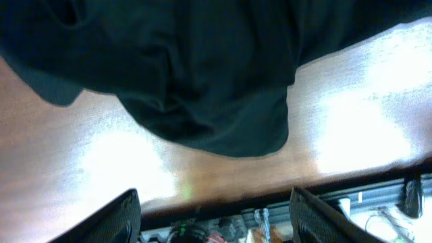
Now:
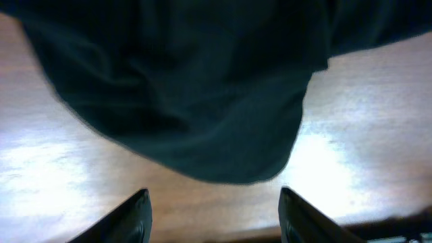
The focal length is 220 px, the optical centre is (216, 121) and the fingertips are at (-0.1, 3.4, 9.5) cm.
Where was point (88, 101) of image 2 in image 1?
[153, 122]
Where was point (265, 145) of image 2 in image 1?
[267, 130]
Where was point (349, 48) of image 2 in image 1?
[316, 56]
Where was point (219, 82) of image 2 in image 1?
[227, 100]
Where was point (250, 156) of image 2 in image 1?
[257, 138]
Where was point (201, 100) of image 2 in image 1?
[218, 113]
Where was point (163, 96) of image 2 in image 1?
[195, 115]
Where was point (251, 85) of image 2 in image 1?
[248, 98]
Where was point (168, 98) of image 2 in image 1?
[199, 116]
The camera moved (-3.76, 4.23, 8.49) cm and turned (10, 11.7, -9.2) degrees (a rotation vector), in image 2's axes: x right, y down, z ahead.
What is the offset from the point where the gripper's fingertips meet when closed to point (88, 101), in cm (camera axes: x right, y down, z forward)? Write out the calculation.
Match in image 1: (153, 122)
Lens distortion: small
Without the rotation = (153, 122) rotated by (-10, -11.7, 9.2) degrees = (97, 147)
Parallax in y = 147 − 101 = 46 px
Pixels from centre = 147 − 121 = 26 px
Depth = (focal length × move down − pixels from centre × move ahead) ÷ parallax = (220 × 4.23 − 26 × 8.49) ÷ 46 = (930.6 − 220.74) ÷ 46 = 709.86 ÷ 46 = 15.4 cm
Right of the camera = (x − centre x) × depth ÷ focal length = (88 − 216) × 15.4 ÷ 220 = -9.0 cm
Down from the camera = (y − centre y) × depth ÷ focal length = (101 − 121) × 15.4 ÷ 220 = -1.4 cm
From the fingertips = (right, down, depth) − fingertips = (-9.0, -1.4, 15.4) − (-0.1, 3.4, 9.5) = (-8.9, -4.8, 5.9) cm
If I closed now, would that point be between the fingertips? no
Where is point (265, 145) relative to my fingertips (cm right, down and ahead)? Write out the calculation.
Match in image 1: (267, 130)
Lens distortion: small
Without the rotation = (267, 130) rotated by (-10, -11.7, 9.2) degrees = (217, 173)
Parallax in x = 217 − 265 = -48 px
Pixels from centre = 217 − 216 = 1 px
Depth = (focal length × move right − pixels from centre × move ahead) ÷ parallax = (220 × (-3.76) − 1 × 8.49) ÷ (-48) = (-827.2 − 8.49) ÷ (-48) = -835.69 ÷ (-48) = 17.4 cm
Right of the camera = (x − centre x) × depth ÷ focal length = (265 − 216) × 17.4 ÷ 220 = 3.9 cm
Down from the camera = (y − centre y) × depth ÷ focal length = (145 − 121) × 17.4 ÷ 220 = 1.9 cm
From the fingertips = (right, down, depth) − fingertips = (3.9, 1.9, 17.4) − (-0.1, 3.4, 9.5) = (4.0, -1.5, 7.9) cm
If I closed now, would that point be between the fingertips? no
